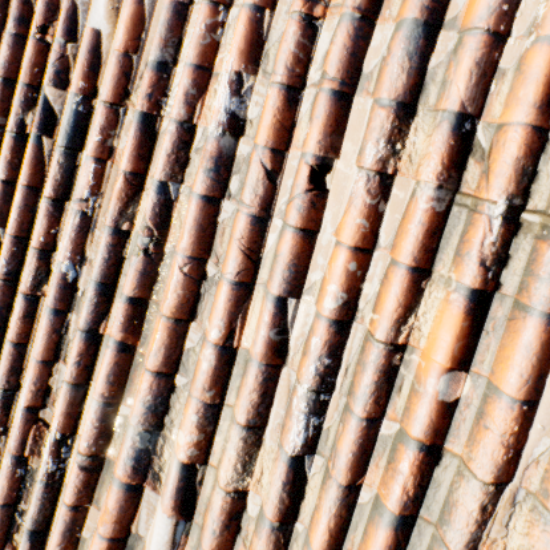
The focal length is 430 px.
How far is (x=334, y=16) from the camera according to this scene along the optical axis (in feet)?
4.22

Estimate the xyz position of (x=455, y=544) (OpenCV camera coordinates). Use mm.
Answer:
(456, 674, 1055)

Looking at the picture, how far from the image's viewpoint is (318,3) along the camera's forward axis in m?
1.29

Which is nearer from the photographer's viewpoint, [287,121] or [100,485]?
[287,121]

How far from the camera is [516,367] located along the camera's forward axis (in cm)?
99

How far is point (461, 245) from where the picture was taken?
108cm

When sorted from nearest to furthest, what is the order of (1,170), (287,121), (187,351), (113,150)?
1. (287,121)
2. (187,351)
3. (113,150)
4. (1,170)

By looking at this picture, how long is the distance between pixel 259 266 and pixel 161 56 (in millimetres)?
875

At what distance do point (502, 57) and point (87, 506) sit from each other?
212 centimetres

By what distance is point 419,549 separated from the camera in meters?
1.15

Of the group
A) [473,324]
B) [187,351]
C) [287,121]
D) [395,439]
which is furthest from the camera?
[187,351]

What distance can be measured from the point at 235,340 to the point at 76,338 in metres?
0.73

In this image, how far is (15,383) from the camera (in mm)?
2000

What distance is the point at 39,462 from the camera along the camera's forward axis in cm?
197

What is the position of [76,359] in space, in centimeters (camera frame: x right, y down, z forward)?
(-78, 33, 179)

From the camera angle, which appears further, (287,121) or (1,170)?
(1,170)

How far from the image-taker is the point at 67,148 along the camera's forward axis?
1.82 metres

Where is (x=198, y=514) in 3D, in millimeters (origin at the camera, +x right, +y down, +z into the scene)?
(-257, 829, 1539)

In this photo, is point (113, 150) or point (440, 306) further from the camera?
point (113, 150)

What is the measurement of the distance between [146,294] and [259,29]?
3.31ft

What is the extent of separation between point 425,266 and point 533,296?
0.89ft

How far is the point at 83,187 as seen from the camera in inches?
69.0

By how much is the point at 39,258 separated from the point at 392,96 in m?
1.58
